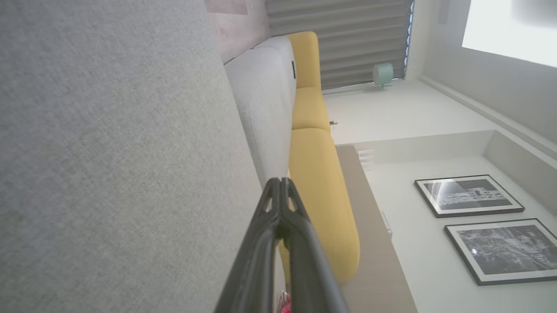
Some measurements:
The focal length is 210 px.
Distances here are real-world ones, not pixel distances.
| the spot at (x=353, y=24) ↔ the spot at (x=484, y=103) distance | 201 cm |
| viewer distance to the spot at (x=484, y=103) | 222 cm |
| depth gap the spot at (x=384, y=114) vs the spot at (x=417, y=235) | 103 cm |
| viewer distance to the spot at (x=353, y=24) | 309 cm |
